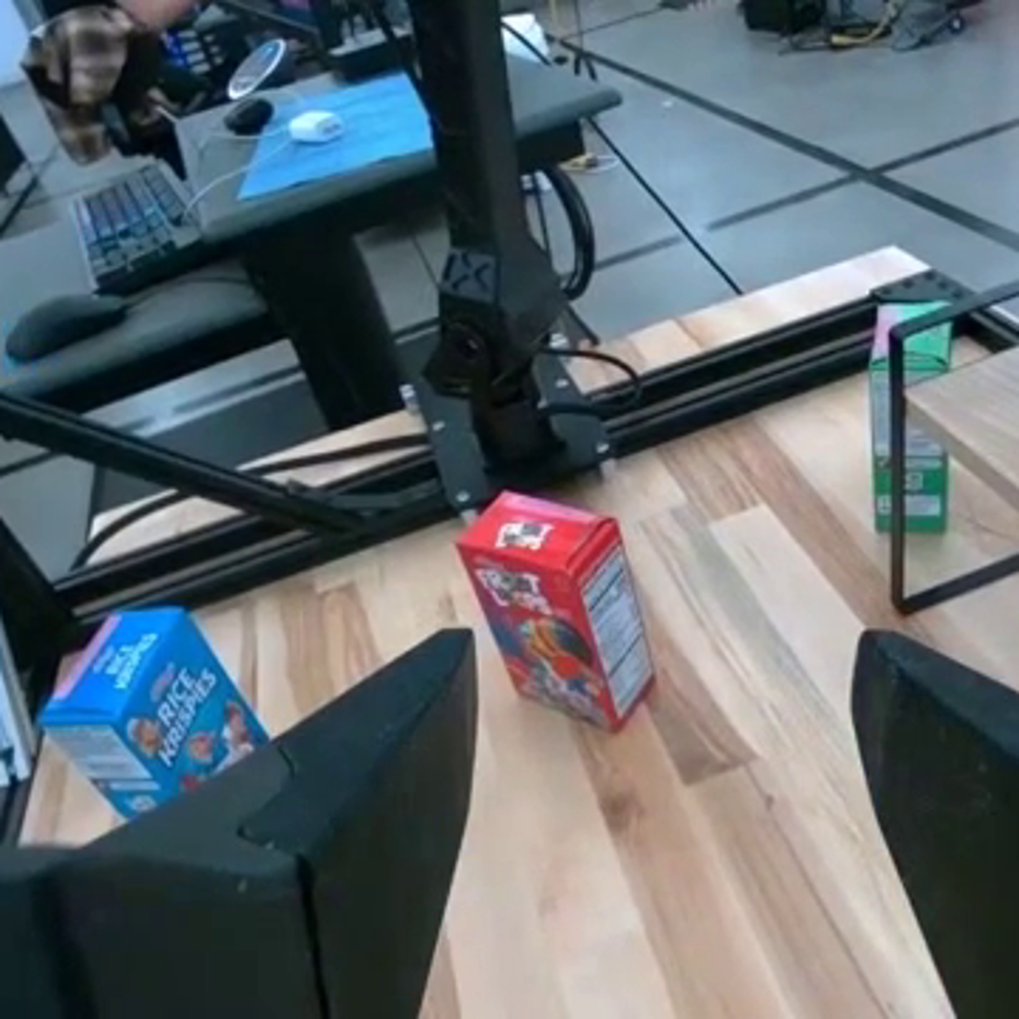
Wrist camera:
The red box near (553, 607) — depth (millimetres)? That's 456 mm.
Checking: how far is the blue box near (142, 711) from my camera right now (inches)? It's roughly 17.2 in from the lens.
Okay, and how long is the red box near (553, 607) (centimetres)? Best guess, 13.8 cm.
